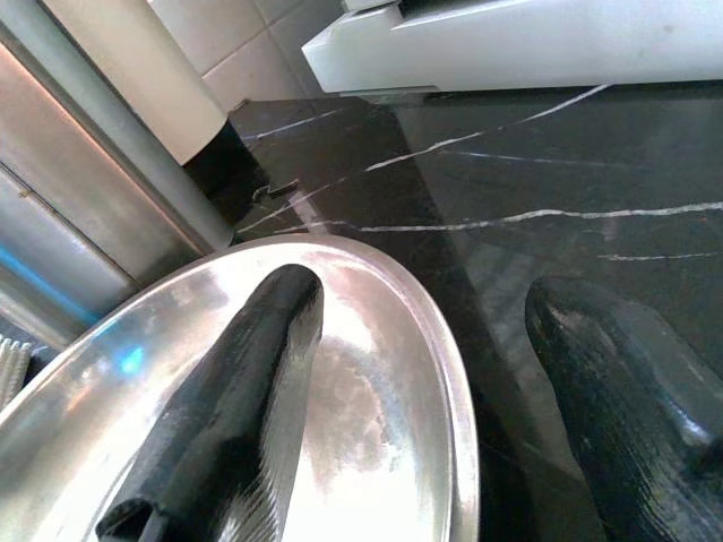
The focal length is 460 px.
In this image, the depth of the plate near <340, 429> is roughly 140 millimetres.
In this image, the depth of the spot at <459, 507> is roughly 81 millimetres.
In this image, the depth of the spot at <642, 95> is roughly 196 millimetres.
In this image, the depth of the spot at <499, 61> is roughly 292 millimetres.
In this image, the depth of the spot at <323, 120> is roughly 356 millimetres.
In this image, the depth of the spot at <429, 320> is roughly 113 millimetres.
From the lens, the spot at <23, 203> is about 196 millimetres away.
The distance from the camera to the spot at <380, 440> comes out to 132 millimetres.
